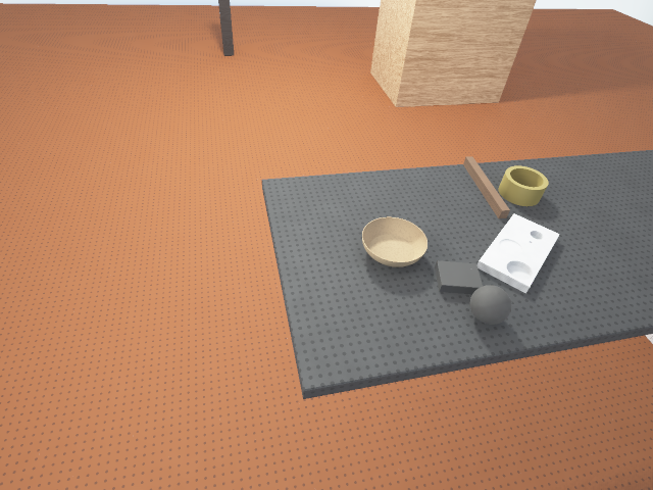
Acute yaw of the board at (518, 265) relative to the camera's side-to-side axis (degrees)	52 degrees
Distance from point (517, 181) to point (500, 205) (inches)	5.8 in
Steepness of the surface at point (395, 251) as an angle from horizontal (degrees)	0 degrees
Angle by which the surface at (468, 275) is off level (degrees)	0 degrees
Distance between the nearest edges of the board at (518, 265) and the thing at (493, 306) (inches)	2.8 in
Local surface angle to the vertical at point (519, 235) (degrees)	90 degrees
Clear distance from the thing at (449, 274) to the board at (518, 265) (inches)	0.5 in
